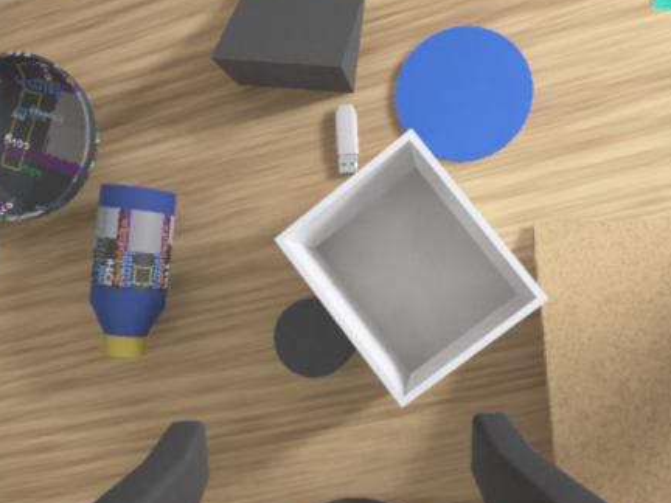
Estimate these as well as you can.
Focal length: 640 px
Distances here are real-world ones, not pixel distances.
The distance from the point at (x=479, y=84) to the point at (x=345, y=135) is 3.6 inches.
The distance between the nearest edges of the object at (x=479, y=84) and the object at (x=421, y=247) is 0.3 inches.
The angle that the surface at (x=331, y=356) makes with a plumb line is 90 deg.
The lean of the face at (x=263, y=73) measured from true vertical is 0 deg.
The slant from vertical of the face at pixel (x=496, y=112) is 90 deg.
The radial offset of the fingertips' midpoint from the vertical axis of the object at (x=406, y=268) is 1.9 inches.
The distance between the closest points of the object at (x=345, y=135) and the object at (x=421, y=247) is 0.7 inches.
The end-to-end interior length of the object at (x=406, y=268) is 4.1 inches.
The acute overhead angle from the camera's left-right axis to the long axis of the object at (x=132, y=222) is 84 deg.
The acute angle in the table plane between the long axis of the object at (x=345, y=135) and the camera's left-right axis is 87 deg.
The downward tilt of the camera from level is 80 deg.
